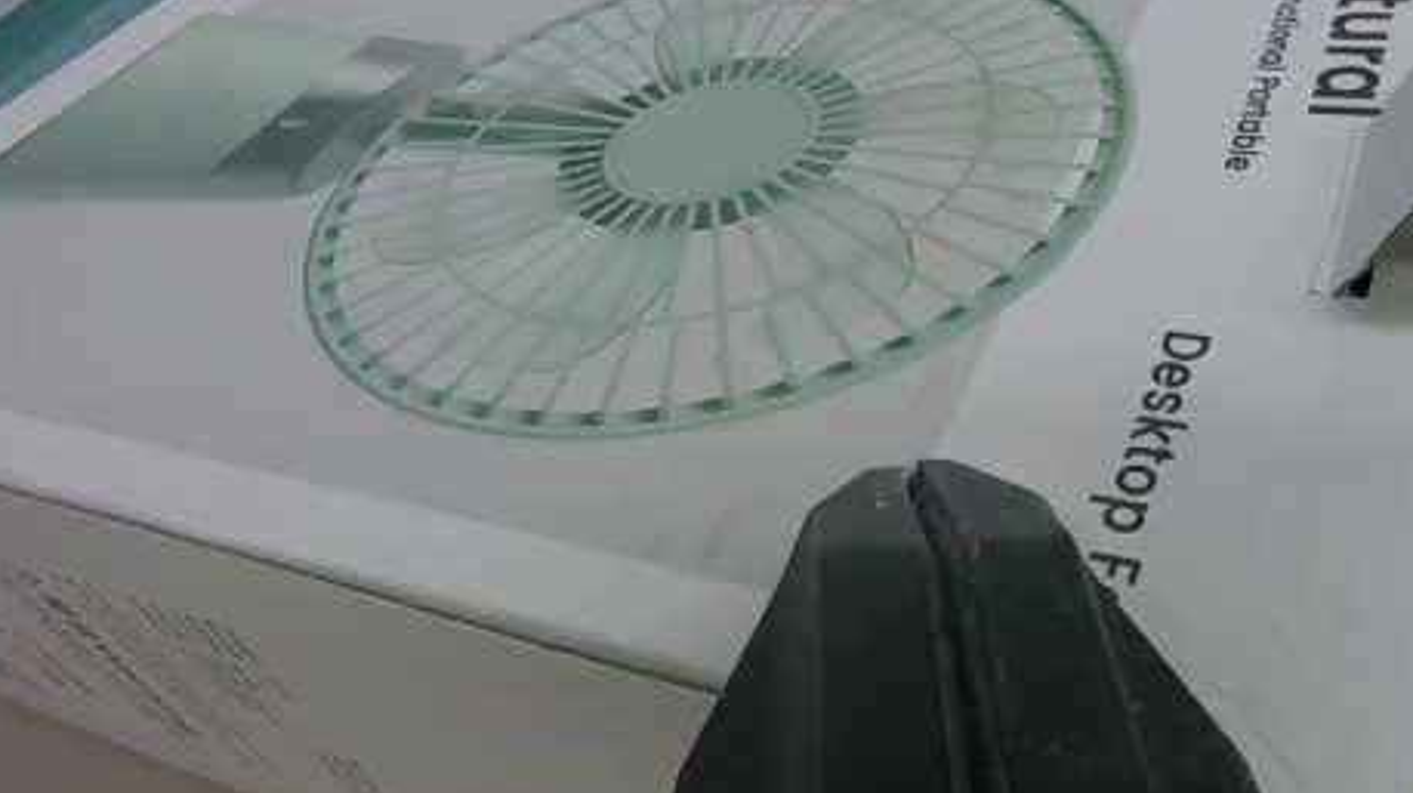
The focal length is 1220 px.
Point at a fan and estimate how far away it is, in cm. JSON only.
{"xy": [732, 189], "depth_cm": 15.6}
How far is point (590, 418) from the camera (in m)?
0.130
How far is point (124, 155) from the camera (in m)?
0.196
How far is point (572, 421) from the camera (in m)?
0.130
